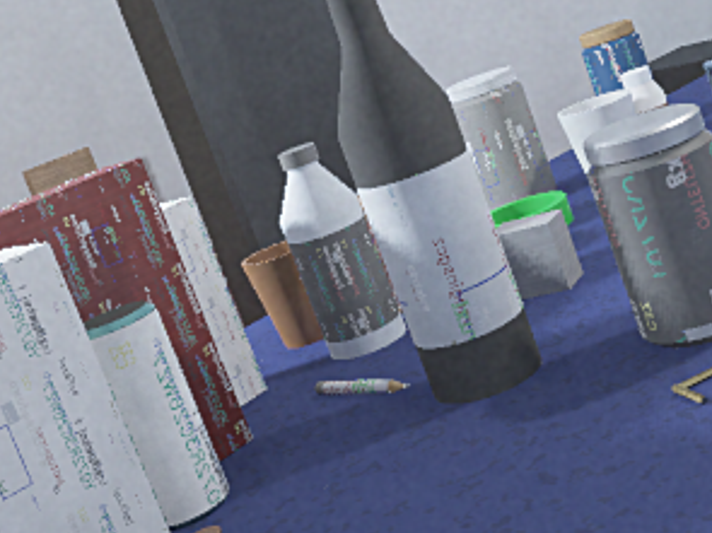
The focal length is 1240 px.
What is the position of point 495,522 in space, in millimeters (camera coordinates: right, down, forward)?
(70, 126, 620)

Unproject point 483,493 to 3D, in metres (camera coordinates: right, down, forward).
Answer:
(0.068, 0.119, 0.658)

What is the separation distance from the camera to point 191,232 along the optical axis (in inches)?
37.78

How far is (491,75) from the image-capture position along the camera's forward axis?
1.258 m

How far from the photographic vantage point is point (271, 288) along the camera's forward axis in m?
1.063

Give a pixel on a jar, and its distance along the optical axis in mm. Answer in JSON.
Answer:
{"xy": [674, 227], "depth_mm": 717}

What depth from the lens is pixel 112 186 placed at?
829mm

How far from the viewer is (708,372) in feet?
2.252

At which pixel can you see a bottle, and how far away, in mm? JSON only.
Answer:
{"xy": [336, 259], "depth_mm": 971}

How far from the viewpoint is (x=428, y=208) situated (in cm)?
76.5

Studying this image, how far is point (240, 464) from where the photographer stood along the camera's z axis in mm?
848

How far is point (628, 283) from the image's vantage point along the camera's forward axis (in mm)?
755
